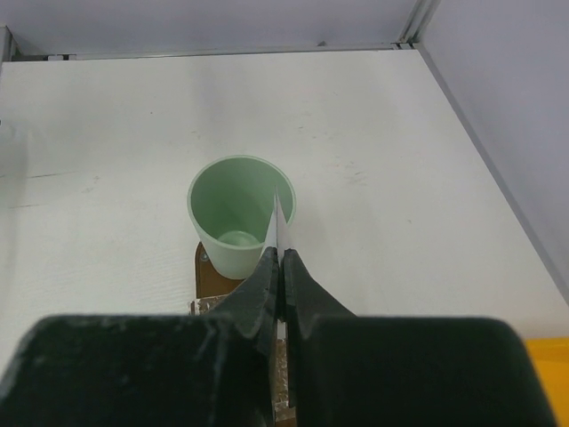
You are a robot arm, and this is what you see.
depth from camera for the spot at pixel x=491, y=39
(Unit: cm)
55.3 cm
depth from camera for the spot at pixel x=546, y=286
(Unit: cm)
47.1 cm
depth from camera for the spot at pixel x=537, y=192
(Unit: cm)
51.6 cm
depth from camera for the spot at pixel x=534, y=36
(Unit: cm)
48.8 cm
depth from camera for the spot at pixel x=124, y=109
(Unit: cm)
49.4 cm
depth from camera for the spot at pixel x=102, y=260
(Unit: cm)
39.2 cm
